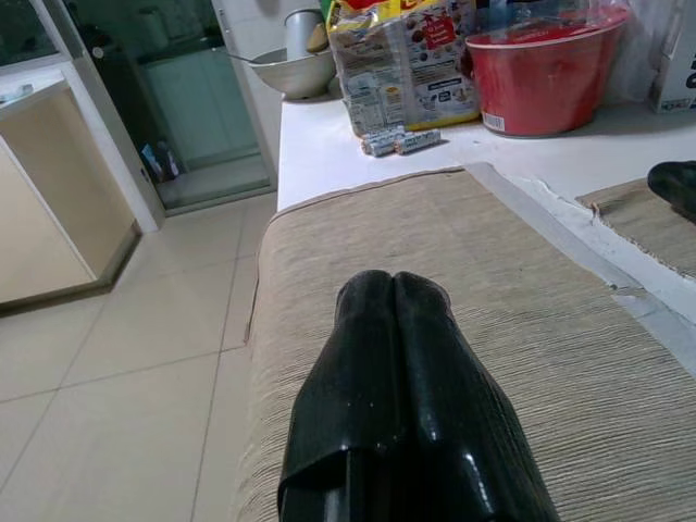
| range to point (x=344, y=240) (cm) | 31.8 |
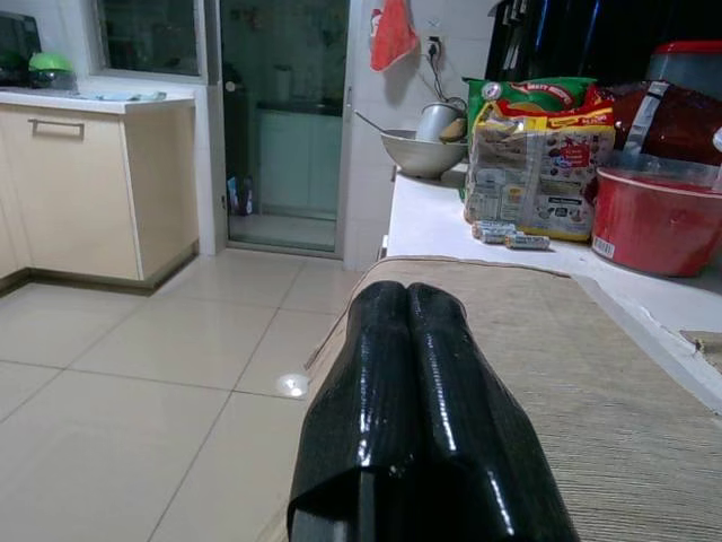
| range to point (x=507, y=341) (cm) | 29.4 |
